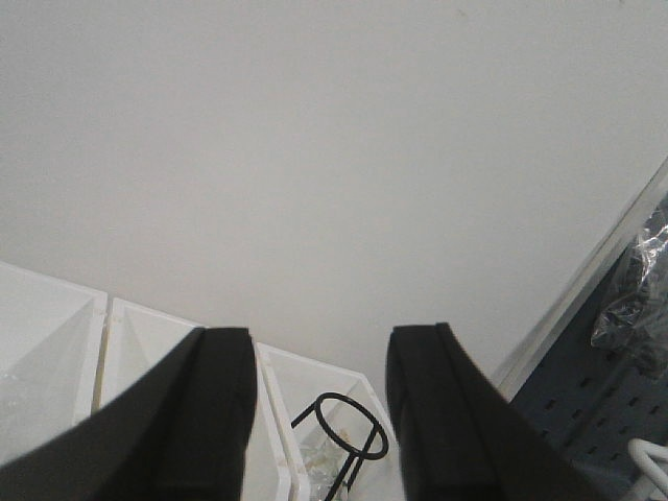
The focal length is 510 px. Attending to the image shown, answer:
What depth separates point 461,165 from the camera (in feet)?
2.063

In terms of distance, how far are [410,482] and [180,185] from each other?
19.31 inches

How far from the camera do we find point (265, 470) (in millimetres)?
417

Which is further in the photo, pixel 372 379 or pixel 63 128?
pixel 372 379

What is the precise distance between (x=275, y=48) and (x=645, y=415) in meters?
0.885

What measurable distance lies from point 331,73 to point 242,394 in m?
0.481

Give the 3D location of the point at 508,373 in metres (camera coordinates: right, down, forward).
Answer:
(0.296, 0.216, 0.805)

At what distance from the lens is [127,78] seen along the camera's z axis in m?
0.485

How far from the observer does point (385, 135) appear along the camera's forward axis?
0.583 meters

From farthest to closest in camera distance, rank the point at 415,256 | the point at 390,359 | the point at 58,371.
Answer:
1. the point at 415,256
2. the point at 58,371
3. the point at 390,359

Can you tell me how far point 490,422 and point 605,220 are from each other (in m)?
0.749

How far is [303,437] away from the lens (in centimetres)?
55.0

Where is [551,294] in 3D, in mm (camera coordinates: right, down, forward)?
(344, 90, 764)

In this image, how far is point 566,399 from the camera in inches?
32.55

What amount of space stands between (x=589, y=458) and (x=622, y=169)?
528 millimetres

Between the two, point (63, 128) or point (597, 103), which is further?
point (597, 103)

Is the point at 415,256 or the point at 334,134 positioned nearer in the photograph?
the point at 334,134

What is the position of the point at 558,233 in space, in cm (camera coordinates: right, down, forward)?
(33.4, -0.1, 71.8)

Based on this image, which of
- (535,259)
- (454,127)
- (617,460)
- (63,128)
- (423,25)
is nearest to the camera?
(63,128)

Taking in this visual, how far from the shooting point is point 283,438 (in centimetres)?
45.1

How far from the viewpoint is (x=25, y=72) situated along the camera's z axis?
460mm

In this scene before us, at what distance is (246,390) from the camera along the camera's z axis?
10.4cm

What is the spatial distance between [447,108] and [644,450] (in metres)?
0.527
